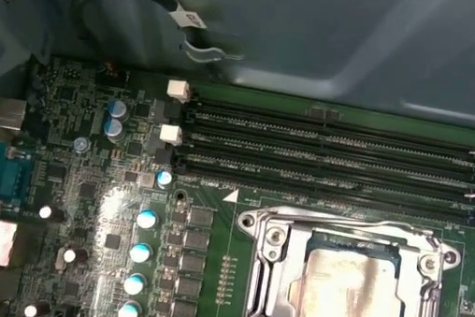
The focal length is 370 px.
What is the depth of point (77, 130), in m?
0.17
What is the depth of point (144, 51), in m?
0.16
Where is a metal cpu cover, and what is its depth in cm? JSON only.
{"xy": [344, 291], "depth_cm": 15.9}
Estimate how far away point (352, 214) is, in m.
0.17
